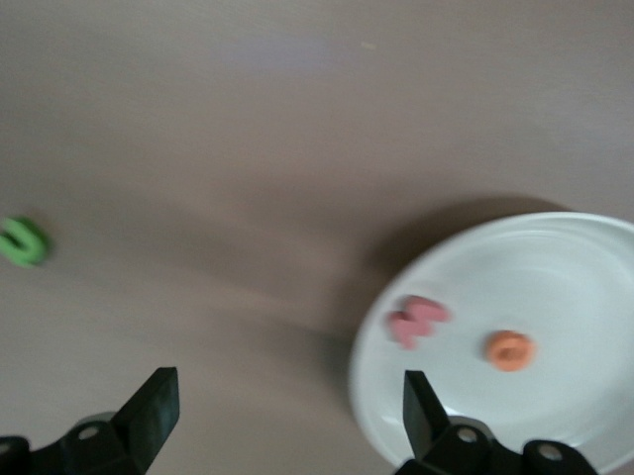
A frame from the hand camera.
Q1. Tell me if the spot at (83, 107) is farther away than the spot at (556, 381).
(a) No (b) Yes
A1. a

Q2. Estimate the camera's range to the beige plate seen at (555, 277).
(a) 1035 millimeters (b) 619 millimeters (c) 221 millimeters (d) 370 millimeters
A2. c

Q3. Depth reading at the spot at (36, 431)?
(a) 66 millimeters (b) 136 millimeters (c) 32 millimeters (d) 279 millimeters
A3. d

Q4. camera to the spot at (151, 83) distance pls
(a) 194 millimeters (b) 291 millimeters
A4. a

